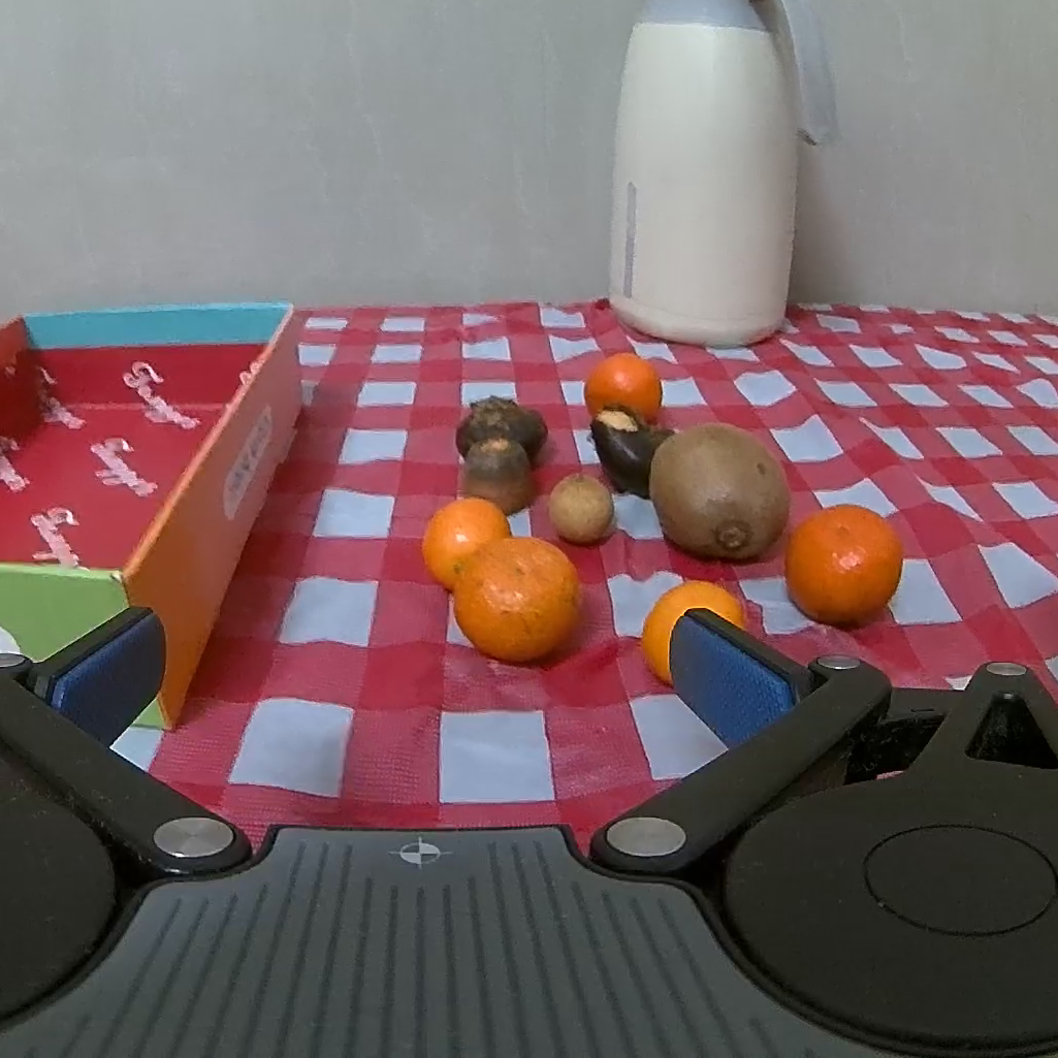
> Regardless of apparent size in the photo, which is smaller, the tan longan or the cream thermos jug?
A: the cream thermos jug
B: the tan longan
B
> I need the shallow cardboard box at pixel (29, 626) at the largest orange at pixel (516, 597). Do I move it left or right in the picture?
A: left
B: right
B
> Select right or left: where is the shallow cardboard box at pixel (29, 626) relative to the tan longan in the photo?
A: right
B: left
B
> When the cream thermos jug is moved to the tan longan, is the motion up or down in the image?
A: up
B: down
B
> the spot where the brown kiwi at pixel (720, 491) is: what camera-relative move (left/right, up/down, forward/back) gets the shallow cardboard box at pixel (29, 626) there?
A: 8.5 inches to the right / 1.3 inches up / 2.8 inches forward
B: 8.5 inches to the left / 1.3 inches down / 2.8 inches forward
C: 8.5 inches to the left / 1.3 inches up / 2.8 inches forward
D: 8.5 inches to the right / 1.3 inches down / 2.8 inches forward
A
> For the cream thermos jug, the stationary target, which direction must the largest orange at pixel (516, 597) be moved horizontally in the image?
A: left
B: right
B
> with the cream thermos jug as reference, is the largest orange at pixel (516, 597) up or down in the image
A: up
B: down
B
